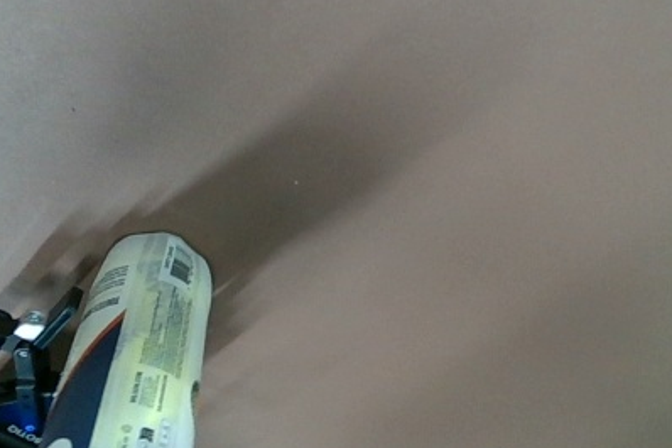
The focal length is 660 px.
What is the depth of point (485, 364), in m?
0.516
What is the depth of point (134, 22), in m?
0.337
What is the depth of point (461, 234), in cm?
43.6
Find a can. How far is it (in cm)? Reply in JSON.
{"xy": [119, 416], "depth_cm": 30.3}
